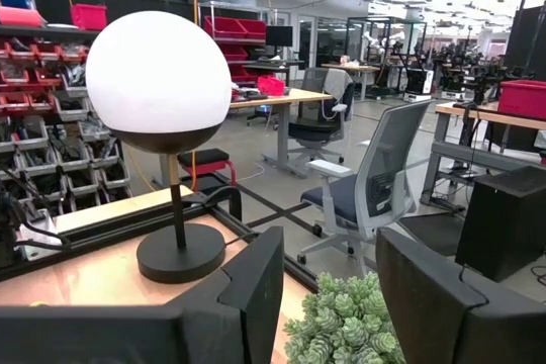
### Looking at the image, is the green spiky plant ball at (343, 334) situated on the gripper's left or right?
Right

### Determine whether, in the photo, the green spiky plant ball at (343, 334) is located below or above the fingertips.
Below

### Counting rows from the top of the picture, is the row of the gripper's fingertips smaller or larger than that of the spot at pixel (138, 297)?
Smaller

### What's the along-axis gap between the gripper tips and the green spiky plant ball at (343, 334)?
0.133 m

